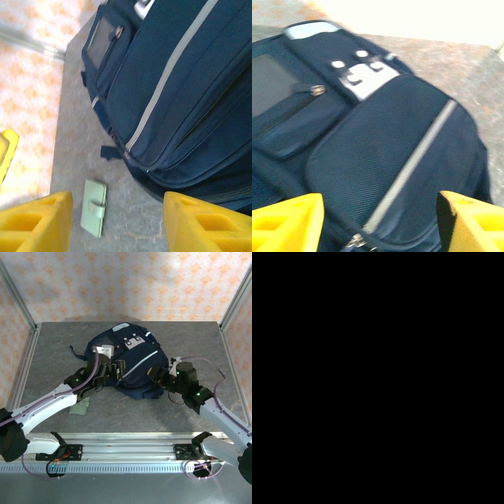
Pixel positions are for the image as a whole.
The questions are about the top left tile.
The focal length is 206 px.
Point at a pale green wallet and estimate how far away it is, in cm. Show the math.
Pixel: (94, 207)
Opposite edges: (90, 233), (96, 181)
Apparent size = sqrt((96 - 90)**2 + (233 - 181)**2) = 52 px
Real size ~ 10.8 cm
Depth = focal length * real size / apparent size = 206 * 10.8 / 52 = 42.8 cm
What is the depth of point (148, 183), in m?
0.262
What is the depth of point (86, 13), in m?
0.651
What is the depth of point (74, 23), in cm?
69.9
